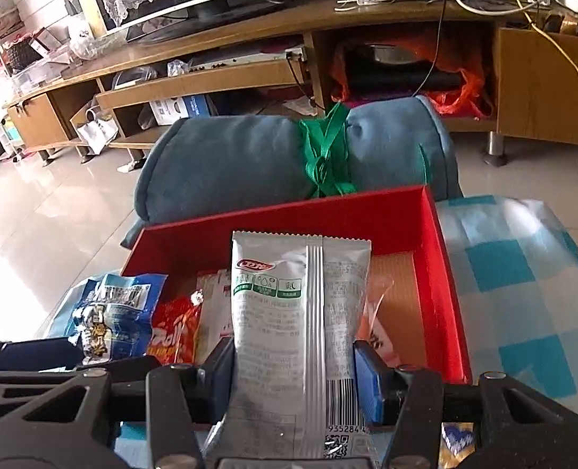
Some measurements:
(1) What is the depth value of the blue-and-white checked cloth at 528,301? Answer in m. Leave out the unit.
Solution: 0.287
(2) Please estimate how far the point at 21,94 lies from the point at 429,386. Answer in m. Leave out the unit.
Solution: 1.852
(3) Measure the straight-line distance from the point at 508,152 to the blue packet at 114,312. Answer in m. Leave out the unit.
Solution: 0.983
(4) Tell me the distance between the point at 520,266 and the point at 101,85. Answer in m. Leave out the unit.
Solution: 1.215
